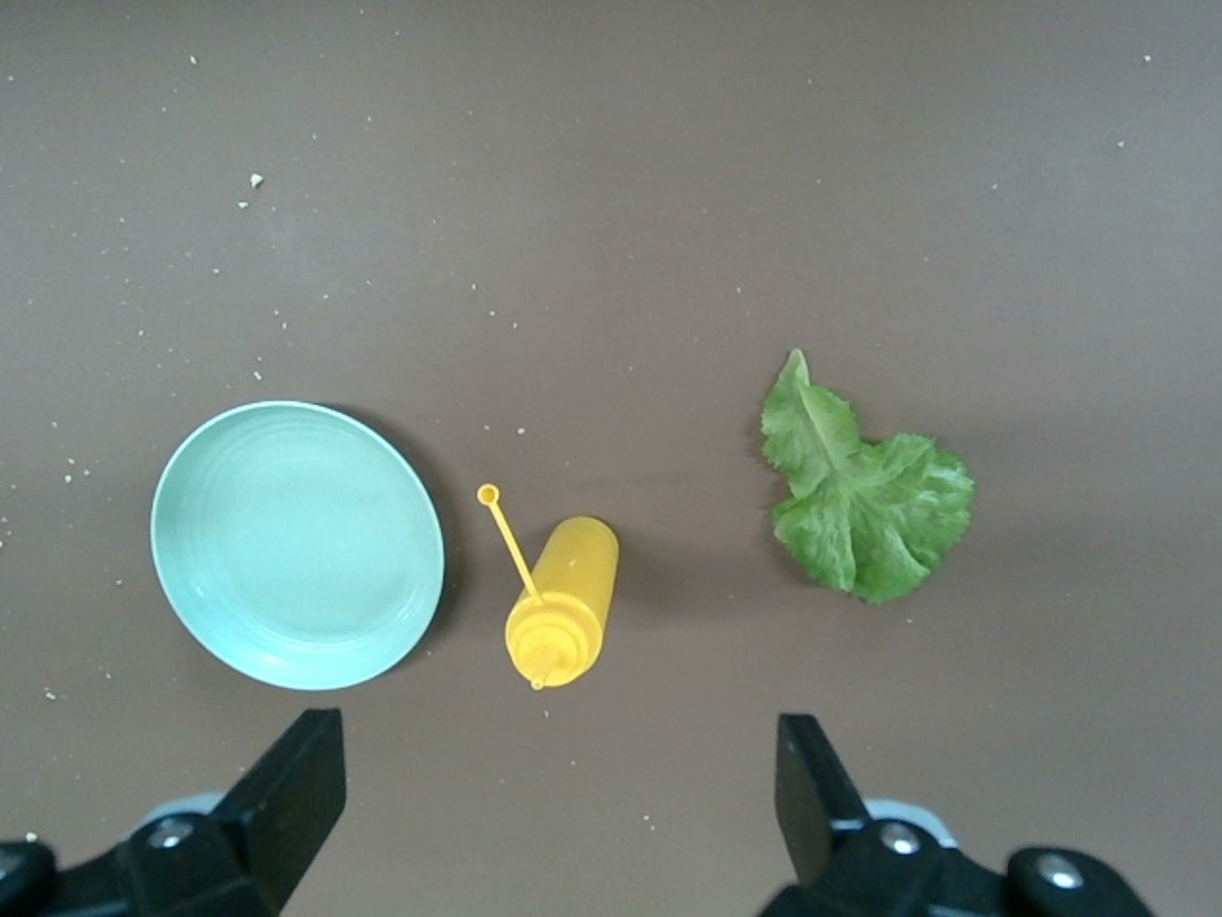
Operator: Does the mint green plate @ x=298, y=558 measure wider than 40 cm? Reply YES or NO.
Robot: NO
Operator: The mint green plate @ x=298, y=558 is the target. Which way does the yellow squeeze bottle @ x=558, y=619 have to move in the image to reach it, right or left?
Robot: left
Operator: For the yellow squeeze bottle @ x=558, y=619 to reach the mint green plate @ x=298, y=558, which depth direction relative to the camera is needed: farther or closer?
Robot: farther
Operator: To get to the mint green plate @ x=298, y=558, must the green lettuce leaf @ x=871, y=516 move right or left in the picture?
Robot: left
